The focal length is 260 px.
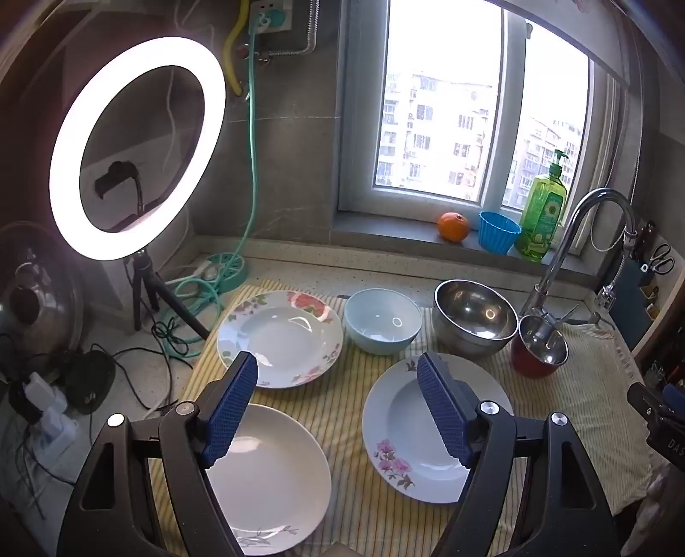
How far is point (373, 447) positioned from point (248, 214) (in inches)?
20.64

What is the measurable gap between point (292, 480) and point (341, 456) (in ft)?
0.205

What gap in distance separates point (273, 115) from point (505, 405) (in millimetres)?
614

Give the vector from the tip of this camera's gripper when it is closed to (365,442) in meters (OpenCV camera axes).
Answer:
(0.031, 0.135, 0.116)

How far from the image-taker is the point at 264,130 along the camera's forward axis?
43.9 centimetres

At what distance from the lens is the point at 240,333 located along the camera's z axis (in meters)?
0.369

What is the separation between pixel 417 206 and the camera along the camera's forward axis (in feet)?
2.018

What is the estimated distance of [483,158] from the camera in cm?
53.8

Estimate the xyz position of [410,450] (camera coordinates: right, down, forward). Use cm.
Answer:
(8.3, 18.9, 24.9)

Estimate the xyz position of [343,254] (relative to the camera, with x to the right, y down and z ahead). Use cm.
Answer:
(1.3, -6.7, 58.3)

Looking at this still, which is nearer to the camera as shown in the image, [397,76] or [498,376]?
[498,376]

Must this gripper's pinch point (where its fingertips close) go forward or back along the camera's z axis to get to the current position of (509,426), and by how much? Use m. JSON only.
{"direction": "back", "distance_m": 0.073}

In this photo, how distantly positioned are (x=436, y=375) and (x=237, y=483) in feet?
0.886

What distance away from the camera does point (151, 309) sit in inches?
17.75

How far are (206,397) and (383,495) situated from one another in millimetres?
255

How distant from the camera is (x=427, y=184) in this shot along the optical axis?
2.004 ft

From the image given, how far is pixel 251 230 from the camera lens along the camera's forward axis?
0.588 m

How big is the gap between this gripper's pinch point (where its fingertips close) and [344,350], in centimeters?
25.4

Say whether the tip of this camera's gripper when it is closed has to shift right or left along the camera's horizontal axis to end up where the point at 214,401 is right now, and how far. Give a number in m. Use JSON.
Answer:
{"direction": "left", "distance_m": 0.041}

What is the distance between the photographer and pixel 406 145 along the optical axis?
56.1 centimetres

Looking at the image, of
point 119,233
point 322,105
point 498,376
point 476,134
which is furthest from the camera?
point 476,134

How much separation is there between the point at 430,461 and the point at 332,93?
0.578 meters

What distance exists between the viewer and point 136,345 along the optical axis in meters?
0.379

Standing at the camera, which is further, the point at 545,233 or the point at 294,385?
the point at 545,233

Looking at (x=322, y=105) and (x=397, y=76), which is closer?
(x=322, y=105)

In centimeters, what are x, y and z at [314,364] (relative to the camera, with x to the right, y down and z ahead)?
(-3.1, 10.7, 34.0)

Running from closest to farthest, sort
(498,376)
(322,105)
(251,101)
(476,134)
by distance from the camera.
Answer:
(251,101) < (498,376) < (322,105) < (476,134)
